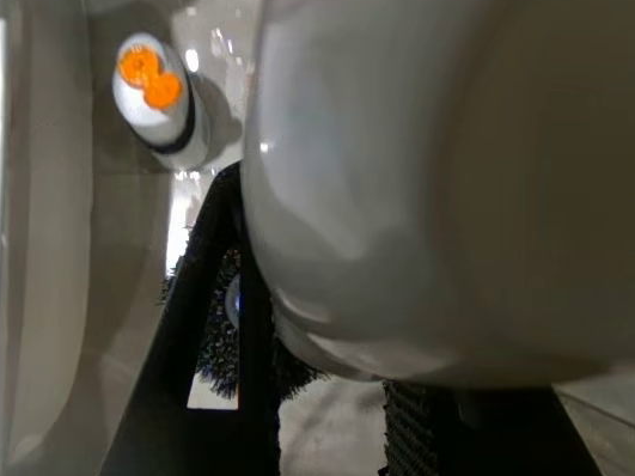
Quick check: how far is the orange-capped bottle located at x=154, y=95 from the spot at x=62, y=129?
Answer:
I get 21.5cm.
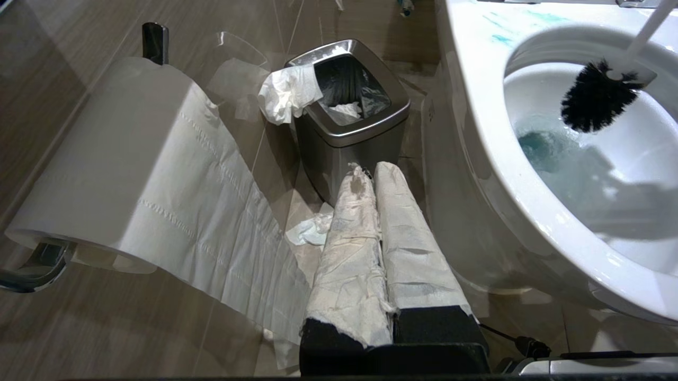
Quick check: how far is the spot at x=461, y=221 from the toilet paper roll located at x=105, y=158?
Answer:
I get 66.8cm.
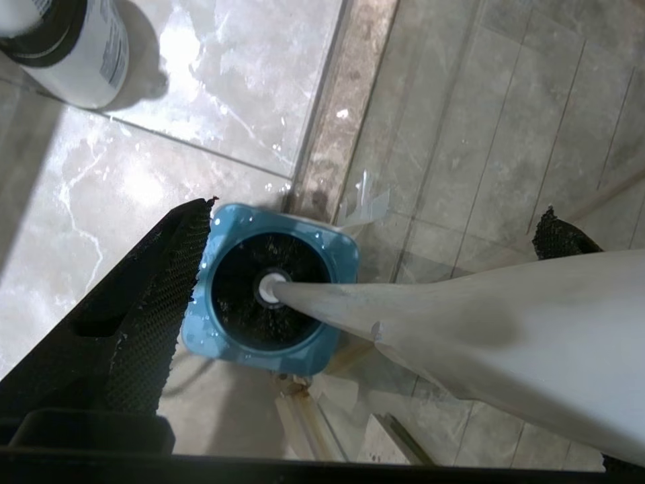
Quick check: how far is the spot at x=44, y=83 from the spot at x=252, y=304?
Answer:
I get 23.1cm.
